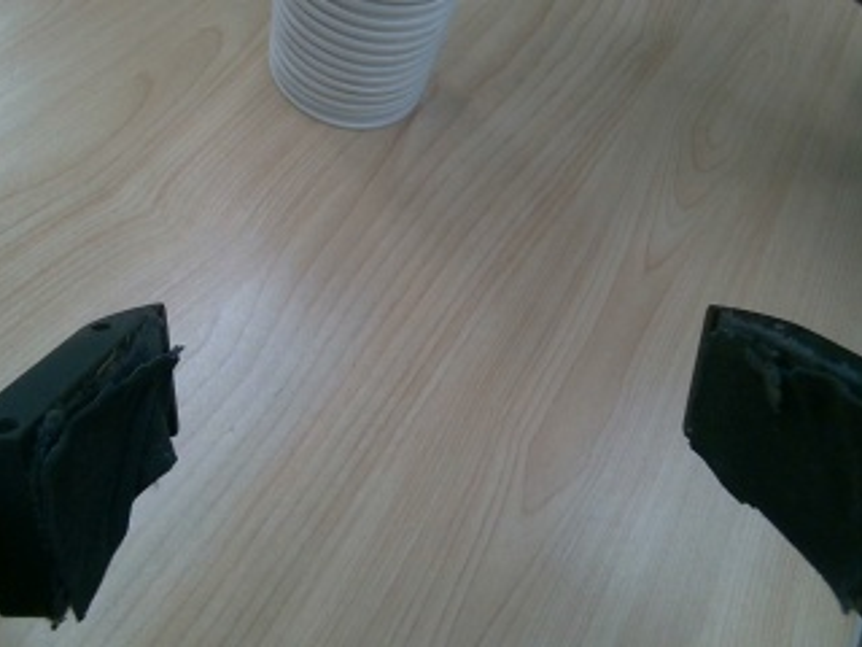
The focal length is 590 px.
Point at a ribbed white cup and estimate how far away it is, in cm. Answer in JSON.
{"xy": [354, 47], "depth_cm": 22.0}
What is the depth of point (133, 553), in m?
0.175
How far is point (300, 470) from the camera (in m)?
0.195
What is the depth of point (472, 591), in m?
0.191
